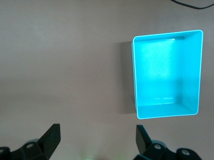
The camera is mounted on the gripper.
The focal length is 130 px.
Question: Could you tell me the side and height adjustment to line the gripper up with the bin at <134, 76>?
Answer: Right: 12.3 cm, up: 3.2 cm.

Question: How far is the bin at <134, 76> in front of your fingers, counting only the direction they point?
Answer: About 36.7 cm.

